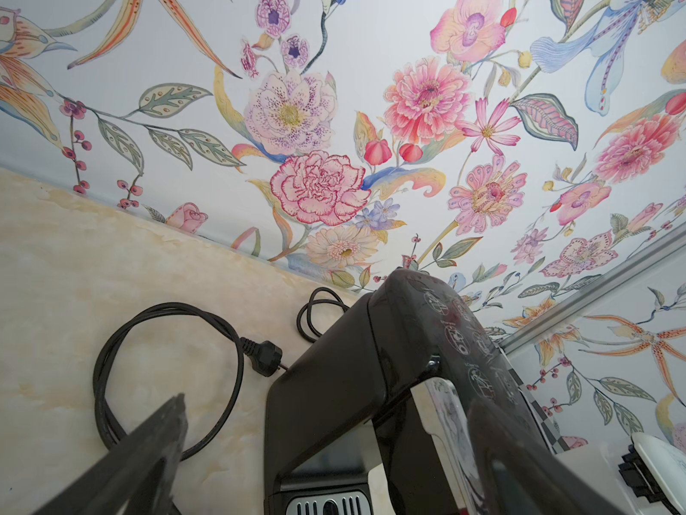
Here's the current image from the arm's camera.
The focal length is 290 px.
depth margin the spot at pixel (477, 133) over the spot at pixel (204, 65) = 0.12m
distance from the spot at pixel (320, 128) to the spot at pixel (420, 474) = 0.37m
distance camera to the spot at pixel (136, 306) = 0.33m
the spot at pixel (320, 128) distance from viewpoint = 0.40m
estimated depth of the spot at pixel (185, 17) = 0.30m
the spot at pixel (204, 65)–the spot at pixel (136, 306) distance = 0.28m
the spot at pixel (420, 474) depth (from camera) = 0.20m
